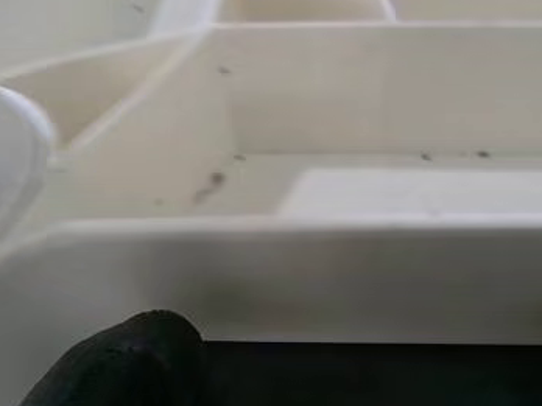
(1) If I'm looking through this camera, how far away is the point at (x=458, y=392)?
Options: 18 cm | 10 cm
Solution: 10 cm
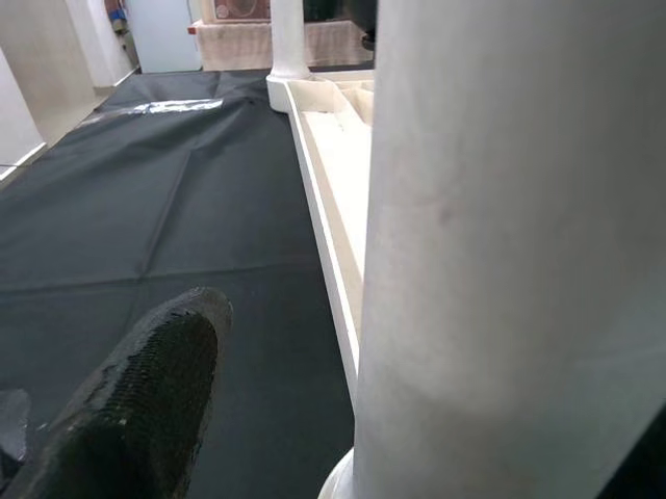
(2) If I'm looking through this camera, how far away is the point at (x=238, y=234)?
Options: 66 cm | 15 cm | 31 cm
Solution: 31 cm
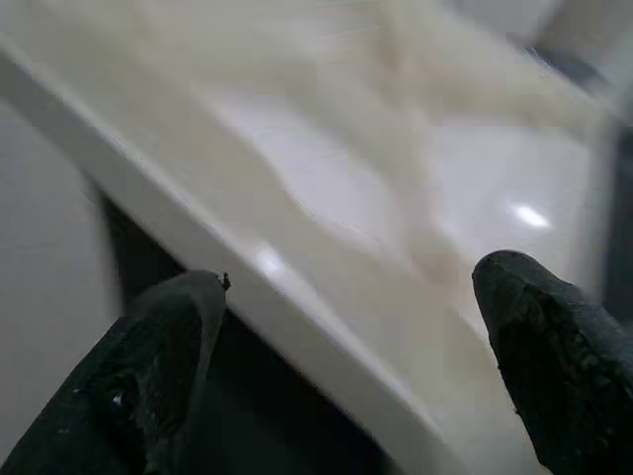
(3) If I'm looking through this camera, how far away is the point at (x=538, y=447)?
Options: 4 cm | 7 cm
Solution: 7 cm
